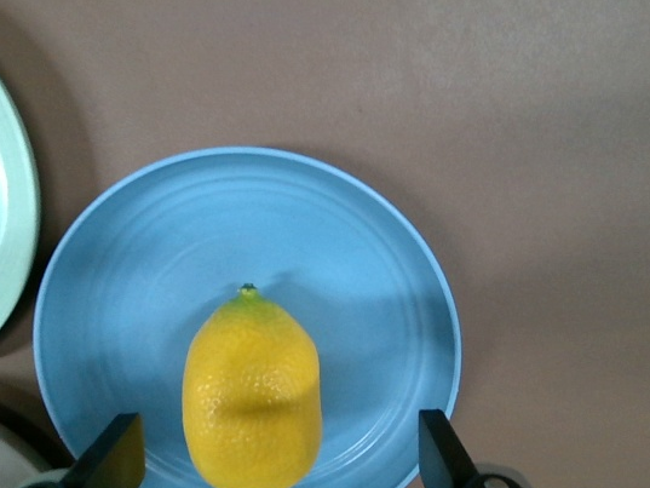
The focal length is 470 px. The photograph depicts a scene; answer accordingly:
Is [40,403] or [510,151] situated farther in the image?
[40,403]

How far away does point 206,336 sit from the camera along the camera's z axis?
18.8 centimetres

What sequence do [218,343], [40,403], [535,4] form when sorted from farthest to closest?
[40,403]
[535,4]
[218,343]

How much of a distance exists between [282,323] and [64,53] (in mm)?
158

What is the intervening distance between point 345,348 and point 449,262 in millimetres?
65

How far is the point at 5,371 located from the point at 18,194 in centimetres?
10.2

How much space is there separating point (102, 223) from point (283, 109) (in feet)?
0.314

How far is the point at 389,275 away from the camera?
0.706ft

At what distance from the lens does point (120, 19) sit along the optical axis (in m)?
0.207

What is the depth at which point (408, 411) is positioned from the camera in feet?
0.742

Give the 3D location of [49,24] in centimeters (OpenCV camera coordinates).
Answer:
(-12.5, -9.9, 20.7)

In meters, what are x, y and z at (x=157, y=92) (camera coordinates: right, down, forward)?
(-0.077, -0.070, 0.213)

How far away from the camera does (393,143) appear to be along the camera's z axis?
0.714 ft

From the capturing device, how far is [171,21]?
207 millimetres

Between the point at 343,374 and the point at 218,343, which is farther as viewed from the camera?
the point at 343,374

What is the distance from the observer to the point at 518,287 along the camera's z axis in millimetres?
231

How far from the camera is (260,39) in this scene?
0.209 m

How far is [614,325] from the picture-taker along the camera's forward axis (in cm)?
23.4

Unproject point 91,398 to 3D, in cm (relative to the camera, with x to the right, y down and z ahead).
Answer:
(-11.4, 7.6, 22.4)

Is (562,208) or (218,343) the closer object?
(218,343)

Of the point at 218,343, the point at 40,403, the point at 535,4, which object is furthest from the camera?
the point at 40,403

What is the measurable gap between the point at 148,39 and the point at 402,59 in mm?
115

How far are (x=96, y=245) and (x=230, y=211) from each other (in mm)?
62
